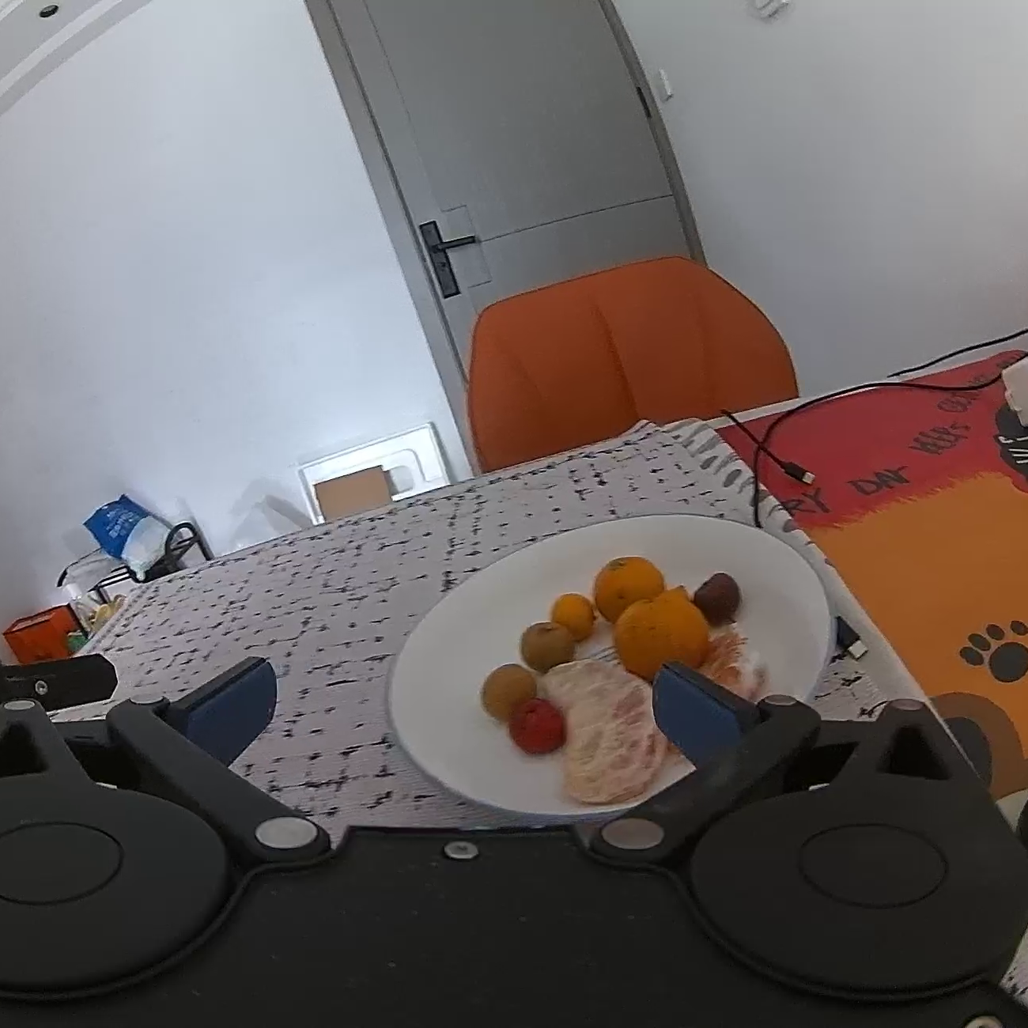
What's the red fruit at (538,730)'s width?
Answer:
0.024 m
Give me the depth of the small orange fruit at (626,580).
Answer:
0.289 m
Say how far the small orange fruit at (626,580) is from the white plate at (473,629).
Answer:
0.086 m
